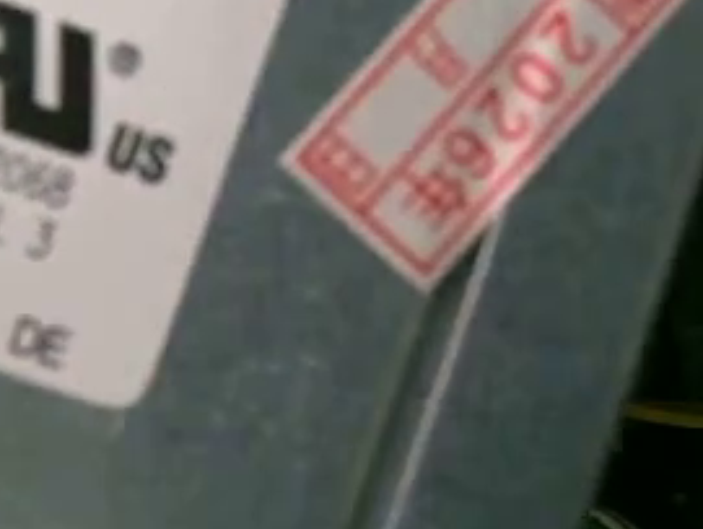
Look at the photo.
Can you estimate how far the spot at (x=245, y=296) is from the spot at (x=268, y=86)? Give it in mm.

Best guess: 7 mm.

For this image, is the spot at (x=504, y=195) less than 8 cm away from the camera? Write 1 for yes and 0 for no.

1

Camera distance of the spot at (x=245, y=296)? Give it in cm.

About 3.6 cm from the camera.

